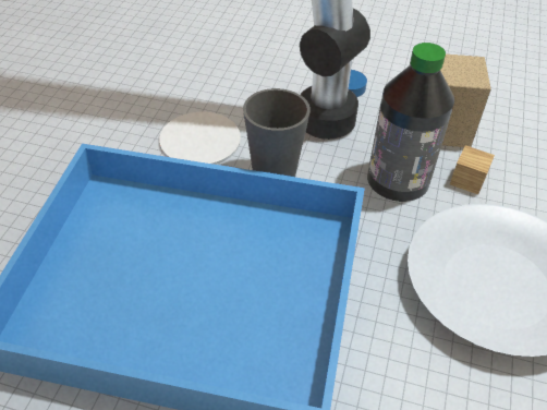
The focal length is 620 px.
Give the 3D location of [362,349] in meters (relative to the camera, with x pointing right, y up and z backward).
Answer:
(0.078, -0.127, -0.543)

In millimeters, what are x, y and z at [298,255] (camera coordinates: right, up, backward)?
(24, -50, -610)

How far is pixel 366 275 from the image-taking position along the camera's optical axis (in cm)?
59.9

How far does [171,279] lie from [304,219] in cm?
15.1

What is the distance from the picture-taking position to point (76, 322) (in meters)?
0.55

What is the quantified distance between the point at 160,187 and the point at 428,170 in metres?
0.28

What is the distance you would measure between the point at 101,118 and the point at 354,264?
36.0 cm

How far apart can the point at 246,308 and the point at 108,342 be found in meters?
0.13

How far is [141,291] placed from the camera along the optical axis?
1.889ft

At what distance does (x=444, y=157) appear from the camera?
2.355 ft

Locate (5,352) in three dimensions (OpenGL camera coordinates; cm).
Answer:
(-21.4, -11.8, -49.0)

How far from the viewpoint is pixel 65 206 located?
0.63 meters

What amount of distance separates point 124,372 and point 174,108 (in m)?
0.38

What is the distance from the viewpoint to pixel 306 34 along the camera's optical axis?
2.152 ft

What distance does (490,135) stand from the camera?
746mm

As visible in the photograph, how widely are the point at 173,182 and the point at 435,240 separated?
276mm

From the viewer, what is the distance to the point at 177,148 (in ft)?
2.34

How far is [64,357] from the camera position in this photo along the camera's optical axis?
0.48m
